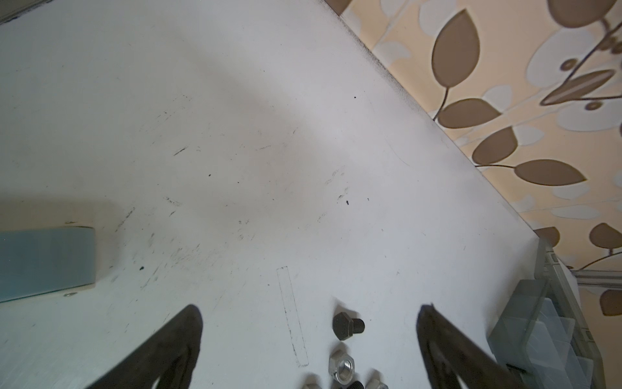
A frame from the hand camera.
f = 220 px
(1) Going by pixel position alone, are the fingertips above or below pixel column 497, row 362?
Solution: above
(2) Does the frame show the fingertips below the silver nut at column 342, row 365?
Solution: no
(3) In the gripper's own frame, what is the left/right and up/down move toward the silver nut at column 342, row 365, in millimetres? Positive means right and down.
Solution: [+33, +155]
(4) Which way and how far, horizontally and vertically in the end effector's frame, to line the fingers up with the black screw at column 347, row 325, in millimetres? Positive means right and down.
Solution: [+39, +124]
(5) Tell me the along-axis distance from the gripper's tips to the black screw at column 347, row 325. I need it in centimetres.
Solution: 8.0
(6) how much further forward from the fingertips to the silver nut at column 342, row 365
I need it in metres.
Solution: 0.061
